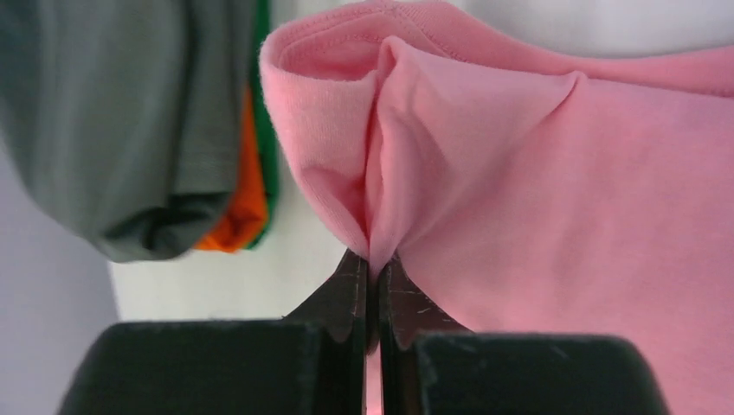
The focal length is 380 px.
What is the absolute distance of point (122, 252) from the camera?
161 mm

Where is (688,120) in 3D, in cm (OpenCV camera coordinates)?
(10.1, -2.8, 11.8)

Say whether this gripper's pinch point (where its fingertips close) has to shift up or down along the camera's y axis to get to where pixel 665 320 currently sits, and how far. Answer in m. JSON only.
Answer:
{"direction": "down", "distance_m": 0.022}

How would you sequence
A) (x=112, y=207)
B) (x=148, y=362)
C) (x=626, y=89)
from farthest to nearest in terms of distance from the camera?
(x=112, y=207) > (x=626, y=89) > (x=148, y=362)

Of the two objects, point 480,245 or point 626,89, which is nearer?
point 626,89

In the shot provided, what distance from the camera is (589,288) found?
0.144 m

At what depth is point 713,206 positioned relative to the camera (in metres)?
0.120

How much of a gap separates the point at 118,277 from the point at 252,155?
0.980ft

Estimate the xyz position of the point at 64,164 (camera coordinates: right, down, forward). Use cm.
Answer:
(-16.4, -2.3, 19.6)

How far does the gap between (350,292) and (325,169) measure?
0.040m

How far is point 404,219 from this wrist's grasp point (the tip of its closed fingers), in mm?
35

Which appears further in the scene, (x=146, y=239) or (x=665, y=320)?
(x=146, y=239)

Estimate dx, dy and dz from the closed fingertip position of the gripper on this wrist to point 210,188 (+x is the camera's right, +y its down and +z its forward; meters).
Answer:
(-0.071, -0.028, 0.014)

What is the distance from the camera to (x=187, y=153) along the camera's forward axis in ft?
0.516

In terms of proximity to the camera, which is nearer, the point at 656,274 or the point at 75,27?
the point at 656,274

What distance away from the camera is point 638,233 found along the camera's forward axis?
0.433 feet

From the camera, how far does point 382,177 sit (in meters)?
0.121

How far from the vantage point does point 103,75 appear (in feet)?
0.607

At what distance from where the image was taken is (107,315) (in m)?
0.463

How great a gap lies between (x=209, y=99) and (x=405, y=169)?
0.314ft

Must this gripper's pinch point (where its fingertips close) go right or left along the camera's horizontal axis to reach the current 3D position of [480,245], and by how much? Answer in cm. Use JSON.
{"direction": "right", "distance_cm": 4.5}

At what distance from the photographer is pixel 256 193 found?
20.0cm

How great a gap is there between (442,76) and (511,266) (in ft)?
0.273

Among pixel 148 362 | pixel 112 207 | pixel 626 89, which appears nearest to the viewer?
pixel 148 362

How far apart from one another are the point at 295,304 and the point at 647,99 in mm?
217

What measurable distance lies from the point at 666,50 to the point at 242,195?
18.7cm

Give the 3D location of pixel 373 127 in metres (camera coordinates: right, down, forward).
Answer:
(0.000, -0.026, 0.121)
